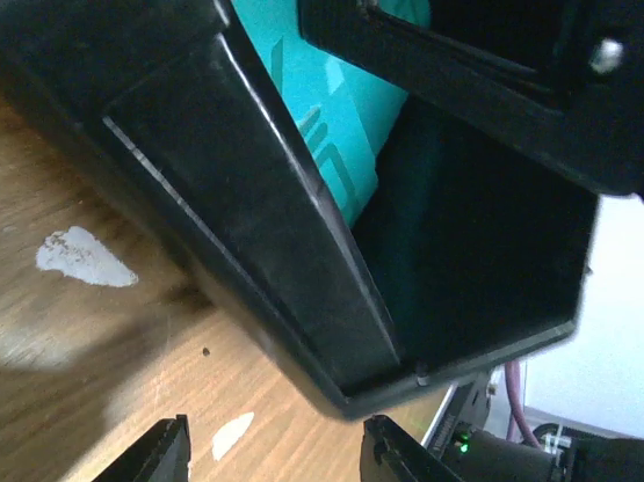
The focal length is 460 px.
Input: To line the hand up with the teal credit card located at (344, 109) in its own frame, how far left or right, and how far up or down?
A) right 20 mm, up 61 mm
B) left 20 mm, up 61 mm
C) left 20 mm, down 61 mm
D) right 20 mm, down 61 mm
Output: A)
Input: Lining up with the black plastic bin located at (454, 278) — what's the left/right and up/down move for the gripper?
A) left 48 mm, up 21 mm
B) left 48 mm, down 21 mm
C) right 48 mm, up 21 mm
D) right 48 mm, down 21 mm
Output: C)
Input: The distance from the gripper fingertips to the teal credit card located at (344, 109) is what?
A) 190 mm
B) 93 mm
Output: B)
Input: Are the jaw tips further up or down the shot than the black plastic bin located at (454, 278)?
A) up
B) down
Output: B)
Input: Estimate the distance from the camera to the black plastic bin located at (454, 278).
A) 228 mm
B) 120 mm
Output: B)
